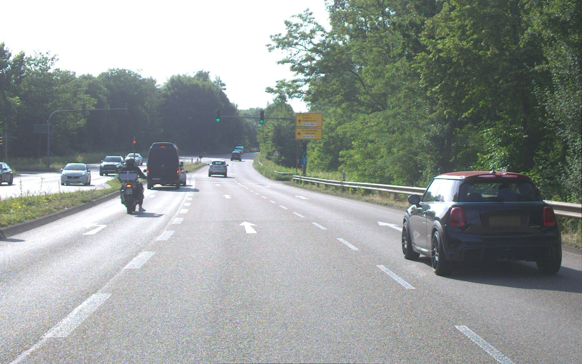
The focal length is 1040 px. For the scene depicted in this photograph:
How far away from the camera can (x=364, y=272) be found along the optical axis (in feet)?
49.2

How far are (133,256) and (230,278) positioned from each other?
3.88 m

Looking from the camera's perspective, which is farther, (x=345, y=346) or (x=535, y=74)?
(x=535, y=74)

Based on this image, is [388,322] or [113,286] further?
[113,286]

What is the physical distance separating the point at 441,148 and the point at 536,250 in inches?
1198

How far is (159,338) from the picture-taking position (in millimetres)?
9280

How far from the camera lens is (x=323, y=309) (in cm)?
1107

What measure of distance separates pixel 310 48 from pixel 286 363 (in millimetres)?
61847

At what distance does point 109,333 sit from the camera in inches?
369

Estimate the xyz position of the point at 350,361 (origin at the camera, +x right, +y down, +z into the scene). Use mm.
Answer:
(479, 1418, 8081)

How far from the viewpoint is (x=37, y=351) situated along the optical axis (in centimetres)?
858

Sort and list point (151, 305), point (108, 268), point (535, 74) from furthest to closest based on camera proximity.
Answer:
1. point (535, 74)
2. point (108, 268)
3. point (151, 305)

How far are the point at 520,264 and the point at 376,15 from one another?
53.8 metres

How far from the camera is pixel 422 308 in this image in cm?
1123

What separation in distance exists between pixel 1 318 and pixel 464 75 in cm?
2505

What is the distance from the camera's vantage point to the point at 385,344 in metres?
8.97

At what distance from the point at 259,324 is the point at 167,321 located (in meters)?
0.92

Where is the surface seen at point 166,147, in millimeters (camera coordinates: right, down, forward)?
(-7379, -1846, 62446)

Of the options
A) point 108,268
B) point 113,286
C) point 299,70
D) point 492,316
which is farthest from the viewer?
point 299,70

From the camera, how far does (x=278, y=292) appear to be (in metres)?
12.6

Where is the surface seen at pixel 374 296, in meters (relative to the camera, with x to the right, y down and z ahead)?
(1.01, 1.38, 12.25)

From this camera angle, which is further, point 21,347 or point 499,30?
point 499,30

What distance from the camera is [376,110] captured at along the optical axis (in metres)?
63.9
